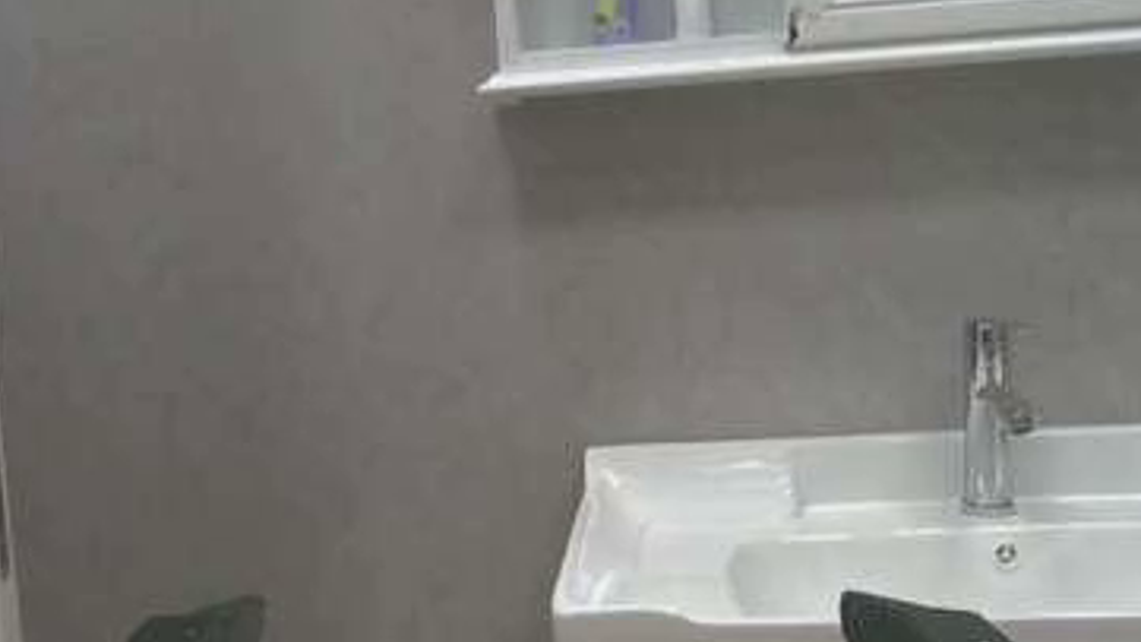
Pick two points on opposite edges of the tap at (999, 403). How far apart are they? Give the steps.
True span ≈ 19.1 cm
Edge pixels: (997, 514), (1001, 321)
Span in pixels = sqrt((1001 - 997)^2 + (514 - 321)^2) = 193 px
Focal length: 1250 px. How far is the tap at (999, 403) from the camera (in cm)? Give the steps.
Distance = focal length * true span / span in pixels = 1250 * 19.1 / 193 = 123.7 cm
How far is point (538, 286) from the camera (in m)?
1.328
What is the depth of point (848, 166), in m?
1.272
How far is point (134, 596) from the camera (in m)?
1.425
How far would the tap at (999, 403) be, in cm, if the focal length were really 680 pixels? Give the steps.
Distance = focal length * true span / span in pixels = 680 * 19.1 / 193 = 67.3 cm
